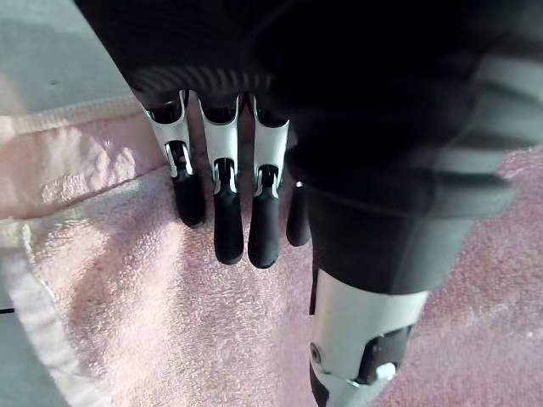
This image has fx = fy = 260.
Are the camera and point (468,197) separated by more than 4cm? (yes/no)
yes
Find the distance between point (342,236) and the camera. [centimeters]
approx. 6.0cm
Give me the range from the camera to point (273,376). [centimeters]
approx. 16.3cm
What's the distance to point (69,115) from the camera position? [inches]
approx. 4.7in
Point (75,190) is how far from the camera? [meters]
approx. 0.122m
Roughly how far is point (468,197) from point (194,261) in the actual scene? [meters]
approx. 0.130m
